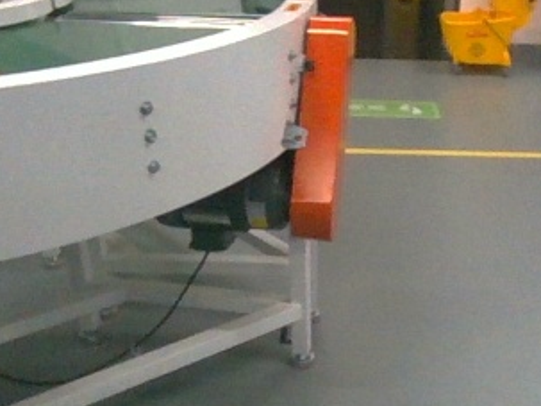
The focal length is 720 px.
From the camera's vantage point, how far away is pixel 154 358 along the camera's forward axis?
1524 millimetres

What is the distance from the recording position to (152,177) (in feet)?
3.705

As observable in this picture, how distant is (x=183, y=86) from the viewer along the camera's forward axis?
113.0cm

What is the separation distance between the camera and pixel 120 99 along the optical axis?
1.068m

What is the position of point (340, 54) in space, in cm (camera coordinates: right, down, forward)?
(13.8, -28.3, 142.3)

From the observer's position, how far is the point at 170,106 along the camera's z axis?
1.125 meters

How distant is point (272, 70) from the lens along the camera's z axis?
1.319 metres

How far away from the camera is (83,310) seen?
1.790m

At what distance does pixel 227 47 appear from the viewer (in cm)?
119.1

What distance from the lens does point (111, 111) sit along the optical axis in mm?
1063

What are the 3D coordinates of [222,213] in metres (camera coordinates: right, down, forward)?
(-0.093, 0.024, 1.475)
